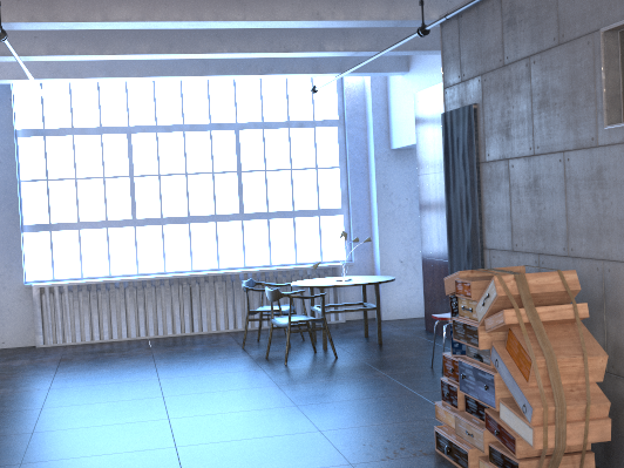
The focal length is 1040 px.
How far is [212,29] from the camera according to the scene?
1152 cm

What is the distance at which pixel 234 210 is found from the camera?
50.2ft

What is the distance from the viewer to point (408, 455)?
23.4ft

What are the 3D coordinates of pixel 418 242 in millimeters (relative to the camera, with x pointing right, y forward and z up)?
(1571, 15278, -121)

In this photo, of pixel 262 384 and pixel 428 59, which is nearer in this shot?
pixel 262 384

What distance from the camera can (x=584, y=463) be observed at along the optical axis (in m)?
5.87

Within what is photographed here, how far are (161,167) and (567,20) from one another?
9329mm

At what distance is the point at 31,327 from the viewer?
14.7 m

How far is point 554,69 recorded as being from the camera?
268 inches

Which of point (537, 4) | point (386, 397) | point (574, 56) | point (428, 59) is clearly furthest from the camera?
point (428, 59)

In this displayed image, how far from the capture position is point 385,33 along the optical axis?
1187 centimetres

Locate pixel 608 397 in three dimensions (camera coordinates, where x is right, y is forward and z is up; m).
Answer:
(1.83, 6.29, -1.01)

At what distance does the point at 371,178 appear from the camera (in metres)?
15.4

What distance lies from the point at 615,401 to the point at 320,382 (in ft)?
14.6

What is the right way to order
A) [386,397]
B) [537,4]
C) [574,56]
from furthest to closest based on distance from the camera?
[386,397]
[537,4]
[574,56]

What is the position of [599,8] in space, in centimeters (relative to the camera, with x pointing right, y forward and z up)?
(172, 611, 135)

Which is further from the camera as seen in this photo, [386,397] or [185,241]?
[185,241]

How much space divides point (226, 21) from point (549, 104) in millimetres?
3721

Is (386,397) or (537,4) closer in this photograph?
(537,4)

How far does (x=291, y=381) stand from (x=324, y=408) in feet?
4.97

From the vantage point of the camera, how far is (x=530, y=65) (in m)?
7.20

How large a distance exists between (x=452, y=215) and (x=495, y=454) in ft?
10.5

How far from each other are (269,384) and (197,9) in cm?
367
